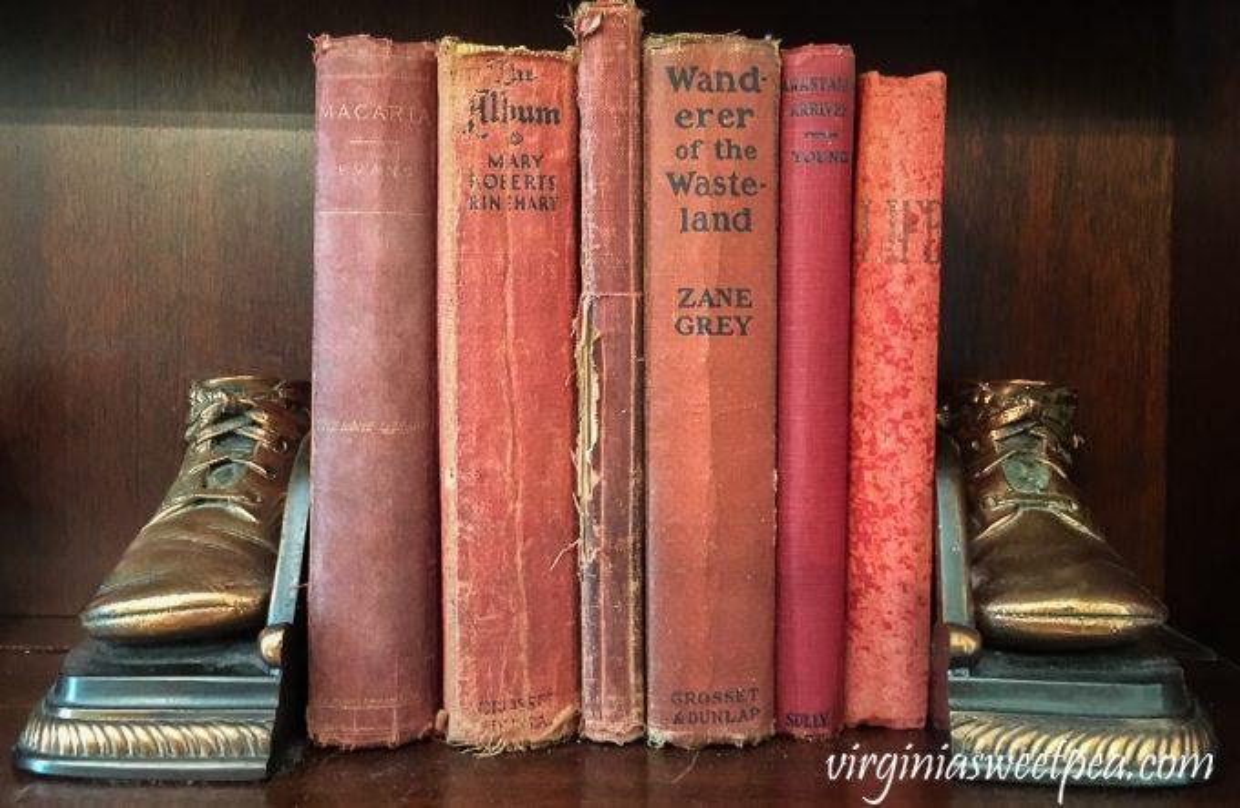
Query: Camera-to-bronze baby shoe bookend @ <199, 613> range, in m? Return JSON.
Result: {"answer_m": 0.521}
Query: Please determine how far apart the bookend metal base @ <1054, 690> and the bronze baby shoe bookend @ <199, 613> are. Measure in m. Return JSON.
Result: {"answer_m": 0.232}
Query: Can you tell how far the bookend metal base @ <1054, 690> is from the camera, in m? Return JSON.
Result: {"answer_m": 0.518}
